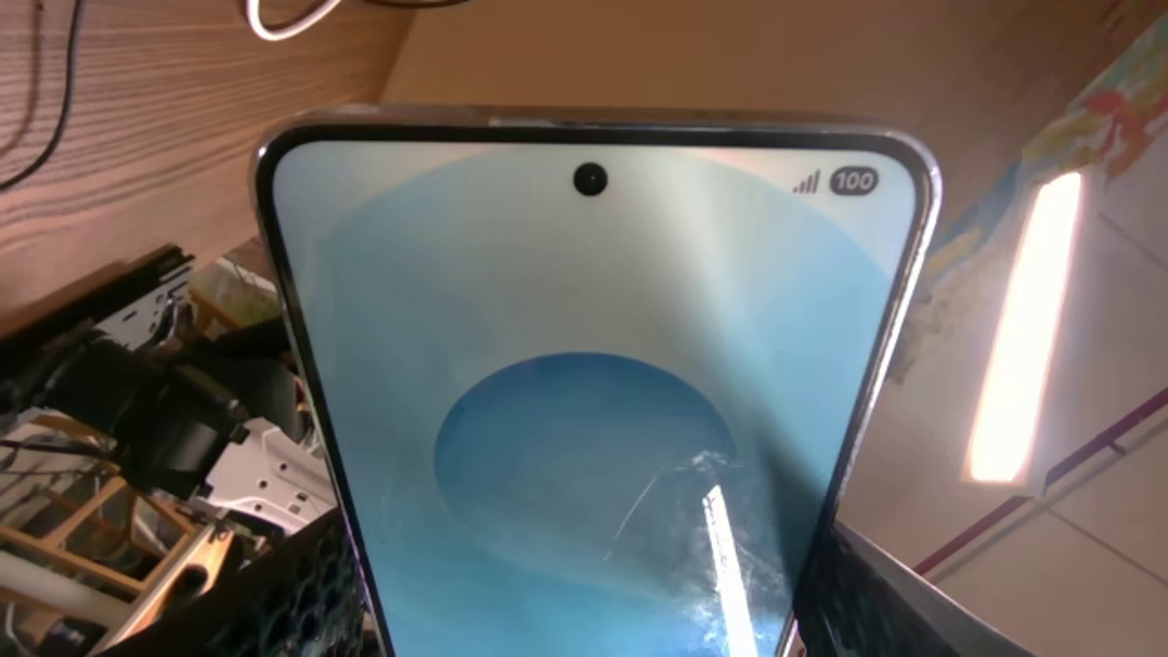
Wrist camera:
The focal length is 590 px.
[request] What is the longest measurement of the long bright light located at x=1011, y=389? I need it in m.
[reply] 1.088 meters
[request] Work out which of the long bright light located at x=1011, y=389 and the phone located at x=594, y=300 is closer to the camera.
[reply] The phone
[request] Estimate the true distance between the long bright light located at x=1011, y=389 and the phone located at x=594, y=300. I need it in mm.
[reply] 2423 millimeters
